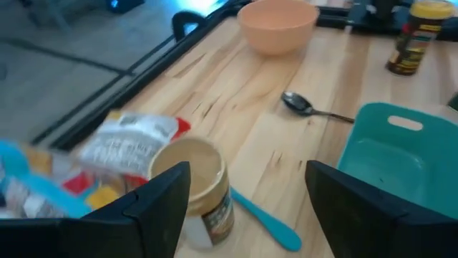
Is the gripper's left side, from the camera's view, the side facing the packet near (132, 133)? Yes.
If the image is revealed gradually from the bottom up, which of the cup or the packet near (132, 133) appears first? The cup.
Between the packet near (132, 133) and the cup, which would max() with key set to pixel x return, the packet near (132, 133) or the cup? The cup.
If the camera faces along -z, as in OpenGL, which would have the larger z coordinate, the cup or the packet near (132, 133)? The cup.
